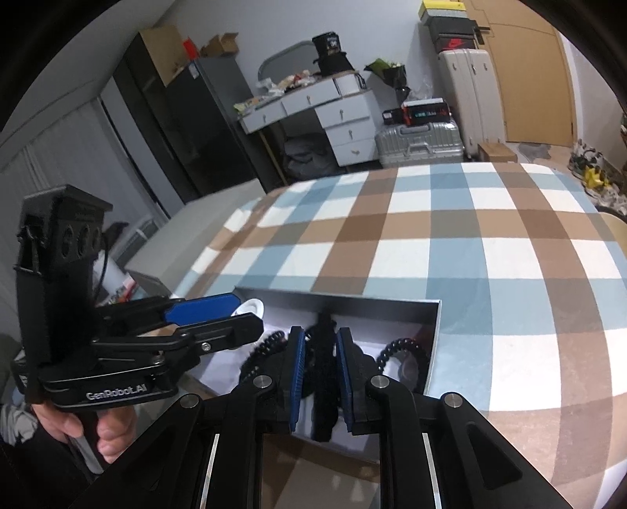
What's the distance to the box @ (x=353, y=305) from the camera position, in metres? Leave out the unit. 0.166
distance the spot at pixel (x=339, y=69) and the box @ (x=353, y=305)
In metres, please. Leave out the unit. 1.609
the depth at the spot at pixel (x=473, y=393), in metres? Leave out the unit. 0.131
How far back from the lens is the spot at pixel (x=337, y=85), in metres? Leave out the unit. 1.150
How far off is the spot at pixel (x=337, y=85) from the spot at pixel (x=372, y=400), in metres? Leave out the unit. 1.602
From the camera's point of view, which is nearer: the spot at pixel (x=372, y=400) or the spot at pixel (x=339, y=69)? spot at pixel (x=372, y=400)
